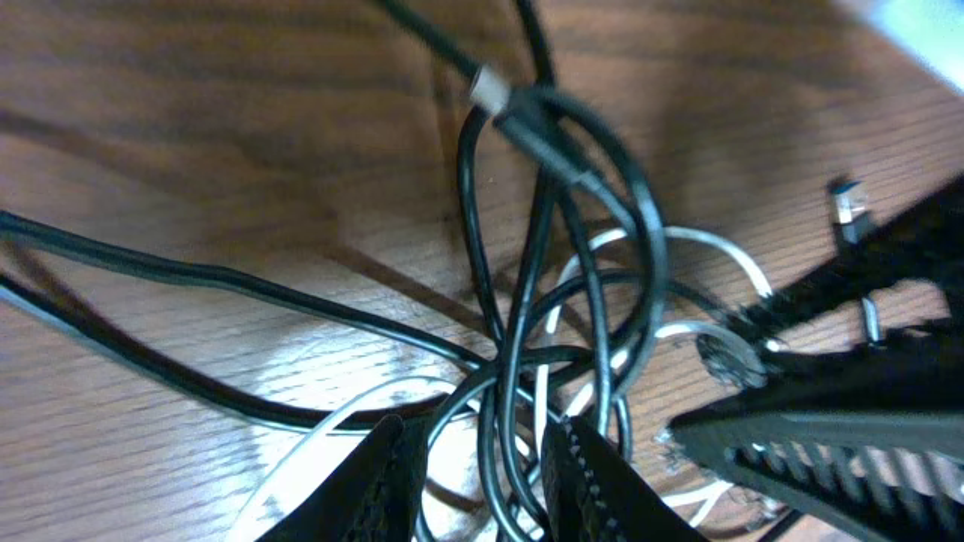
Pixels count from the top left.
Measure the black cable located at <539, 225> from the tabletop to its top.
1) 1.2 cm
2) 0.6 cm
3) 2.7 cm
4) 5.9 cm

3

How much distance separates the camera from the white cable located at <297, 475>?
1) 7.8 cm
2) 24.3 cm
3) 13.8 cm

3

